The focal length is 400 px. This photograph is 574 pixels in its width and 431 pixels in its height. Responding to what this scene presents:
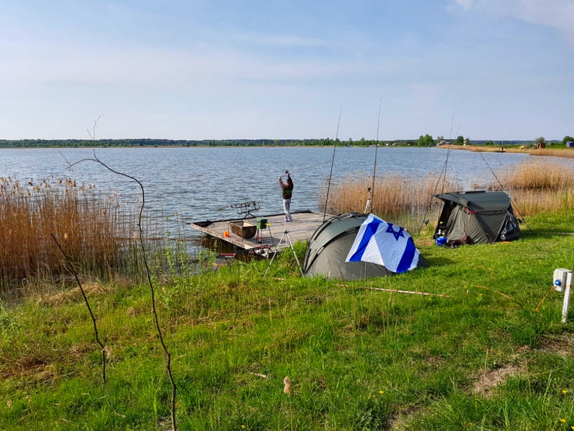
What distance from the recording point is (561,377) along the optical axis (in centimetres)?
347

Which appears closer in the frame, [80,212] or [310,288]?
[310,288]

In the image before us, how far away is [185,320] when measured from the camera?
577 cm

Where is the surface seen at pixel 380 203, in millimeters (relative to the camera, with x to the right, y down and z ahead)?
(4249, -545, 18109)

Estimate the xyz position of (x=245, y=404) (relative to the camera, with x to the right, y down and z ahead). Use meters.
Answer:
(-0.35, 1.62, 3.43)

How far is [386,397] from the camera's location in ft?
11.1

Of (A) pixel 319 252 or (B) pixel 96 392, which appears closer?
(B) pixel 96 392

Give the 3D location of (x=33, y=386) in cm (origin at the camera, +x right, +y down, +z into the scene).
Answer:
(-260, 176, 411)

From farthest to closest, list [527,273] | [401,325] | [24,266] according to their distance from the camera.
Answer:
[24,266]
[527,273]
[401,325]

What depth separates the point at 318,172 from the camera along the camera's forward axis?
42219 millimetres

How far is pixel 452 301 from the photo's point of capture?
561 cm

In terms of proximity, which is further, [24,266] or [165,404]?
[24,266]

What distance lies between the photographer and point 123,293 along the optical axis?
7543mm

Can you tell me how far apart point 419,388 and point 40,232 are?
31.8ft

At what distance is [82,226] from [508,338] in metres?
9.71

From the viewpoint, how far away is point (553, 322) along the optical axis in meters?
4.45

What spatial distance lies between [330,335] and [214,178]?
32577 millimetres

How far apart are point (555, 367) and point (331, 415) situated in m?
2.14

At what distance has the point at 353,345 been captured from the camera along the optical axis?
4449 mm

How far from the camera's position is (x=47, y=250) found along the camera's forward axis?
9.74m

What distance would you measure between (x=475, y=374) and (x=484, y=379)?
1.04 ft

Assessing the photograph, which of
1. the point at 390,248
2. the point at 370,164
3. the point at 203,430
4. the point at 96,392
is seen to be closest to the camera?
the point at 203,430

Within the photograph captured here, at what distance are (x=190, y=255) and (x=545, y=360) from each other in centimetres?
961
